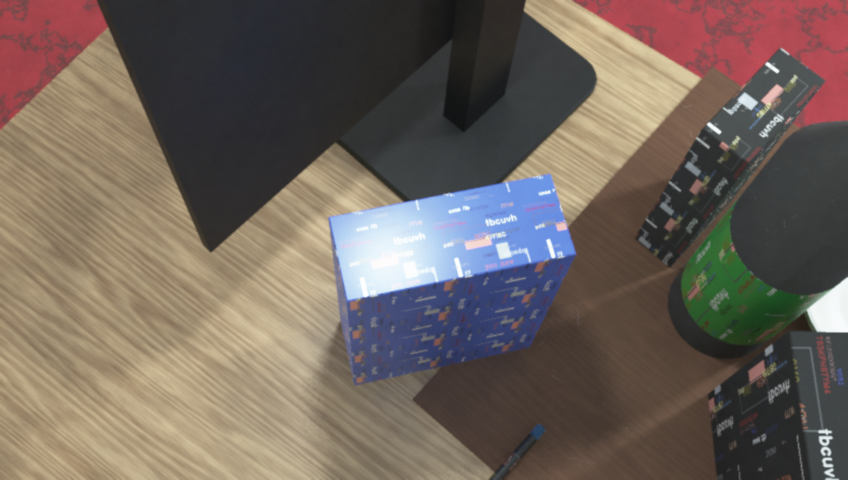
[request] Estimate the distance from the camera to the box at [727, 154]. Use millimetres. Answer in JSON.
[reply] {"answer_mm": 651}
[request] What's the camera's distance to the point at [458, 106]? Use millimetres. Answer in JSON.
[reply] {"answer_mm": 822}
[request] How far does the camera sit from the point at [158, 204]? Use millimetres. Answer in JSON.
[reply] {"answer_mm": 822}
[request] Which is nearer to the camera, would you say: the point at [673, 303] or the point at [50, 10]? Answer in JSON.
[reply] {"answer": "point at [673, 303]"}
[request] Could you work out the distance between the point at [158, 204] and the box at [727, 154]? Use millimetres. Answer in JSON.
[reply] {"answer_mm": 464}
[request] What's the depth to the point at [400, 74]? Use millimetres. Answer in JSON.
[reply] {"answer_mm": 721}
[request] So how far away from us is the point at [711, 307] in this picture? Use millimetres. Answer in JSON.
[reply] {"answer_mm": 721}
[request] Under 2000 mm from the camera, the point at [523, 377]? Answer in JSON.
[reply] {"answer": true}
